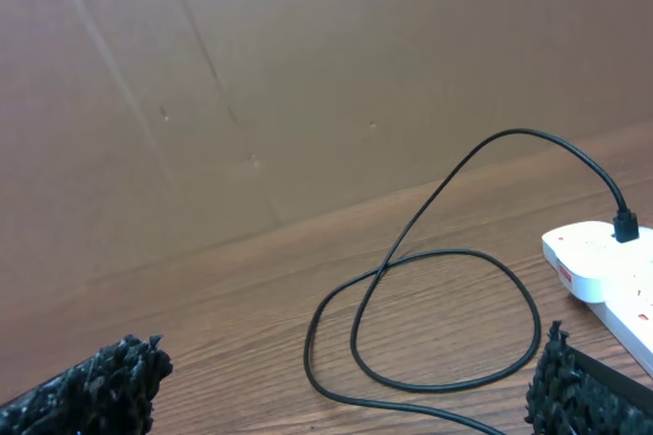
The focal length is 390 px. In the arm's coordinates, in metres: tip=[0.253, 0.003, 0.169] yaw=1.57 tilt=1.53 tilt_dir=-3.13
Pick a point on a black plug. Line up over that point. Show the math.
Black plug: pixel (625, 221)
Spot straight below the gripper: below the image
Gap right in the image ≈ 0.160 m
Gap up in the image ≈ 0.163 m
Image right, in the arm's axes = (cos(yaw), sin(yaw)) = (cos(1.57), sin(1.57)) = (0.001, 1.000)
Image up, in the arm's axes = (-sin(yaw), cos(yaw)) = (-1.000, 0.001)
Move = gap right * image right + gap up * image up = 0.160 * (0.001, 1.000) + 0.163 * (-1.000, 0.001) = (-0.163, 0.160) m
Goal = tip + move = (0.253, 0.003) + (-0.163, 0.160) = (0.090, 0.163) m
Distance to move = sqrt((-0.163)^2 + 0.160^2) = 0.228 m
Lined up to begin with (within 0.02 m)? 0.228 >= 0.02, so no
